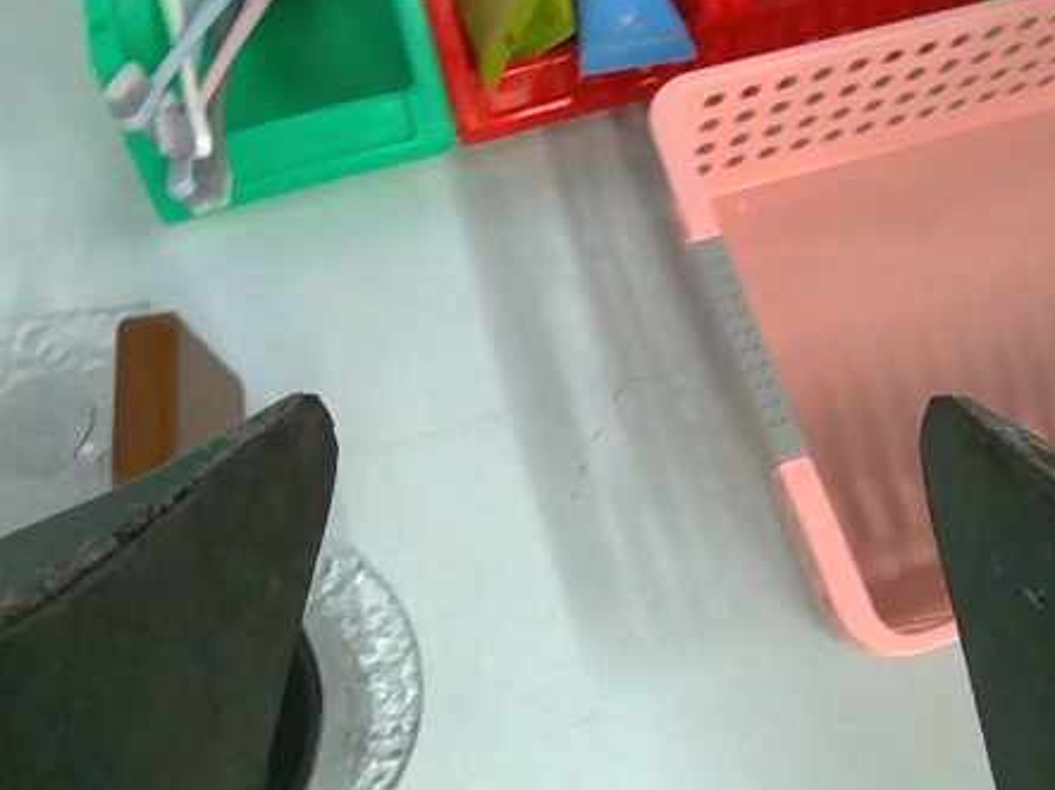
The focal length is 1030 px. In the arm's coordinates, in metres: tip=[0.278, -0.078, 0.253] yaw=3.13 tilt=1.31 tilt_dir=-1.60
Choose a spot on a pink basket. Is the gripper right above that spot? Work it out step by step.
Pink basket: pixel (1039, 204)
Where the gripper would land: (607, 636)
Offset right in the image ≈ 0.190 m
Offset up in the image ≈ 0.181 m
Image right, in the arm's axes = (cos(yaw), sin(yaw)) = (cos(3.13), sin(3.13)) = (-1.000, 0.012)
Image up, in the arm's axes = (-sin(yaw), cos(yaw)) = (-0.012, -1.000)
Move = offset right × image right + offset up × image up = 0.190 × (-1.000, 0.012) + 0.181 × (-0.012, -1.000) = (-0.192, -0.179) m
New position = tip + move = (0.278, -0.078) + (-0.192, -0.179) = (0.086, -0.257) m
Length of the move = √((-0.192)² + (-0.179)²) = 0.262 m
Lined up (within 0.02 m)? 0.262 ≥ 0.02, so no
